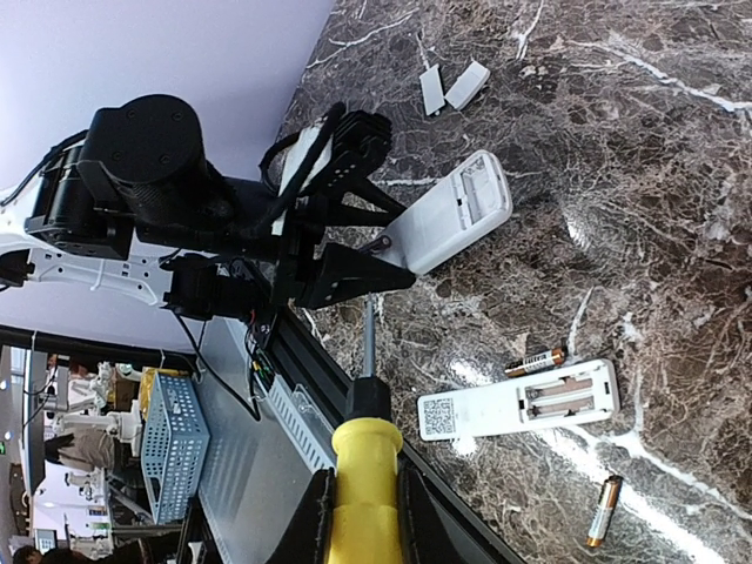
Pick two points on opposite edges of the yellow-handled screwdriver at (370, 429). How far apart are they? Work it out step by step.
Actual size: about 1.6 cm
Edge pixels: (336, 429), (397, 429)
Size in the image = 397 - 336 = 61 px
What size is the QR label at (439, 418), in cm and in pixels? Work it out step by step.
Actual size: about 2.6 cm
Edge pixels: (438, 398), (440, 434)
Size in the image = sqrt((440 - 438)^2 + (434 - 398)^2) = 36 px
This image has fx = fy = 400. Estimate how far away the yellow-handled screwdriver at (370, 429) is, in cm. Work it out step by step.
Distance = focal length * actual size / size in the image = 400 * 1.6 / 61 = 10.5 cm
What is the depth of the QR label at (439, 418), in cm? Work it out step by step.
Distance = focal length * actual size / size in the image = 400 * 2.6 / 36 = 28.9 cm
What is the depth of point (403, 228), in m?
0.30
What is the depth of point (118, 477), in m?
2.67
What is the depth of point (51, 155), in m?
0.23
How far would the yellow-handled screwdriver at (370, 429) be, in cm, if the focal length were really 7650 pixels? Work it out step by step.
Distance = focal length * actual size / size in the image = 7650 * 1.6 / 61 = 200.7 cm
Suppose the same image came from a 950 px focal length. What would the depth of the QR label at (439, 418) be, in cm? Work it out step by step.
Distance = focal length * actual size / size in the image = 950 * 2.6 / 36 = 68.6 cm
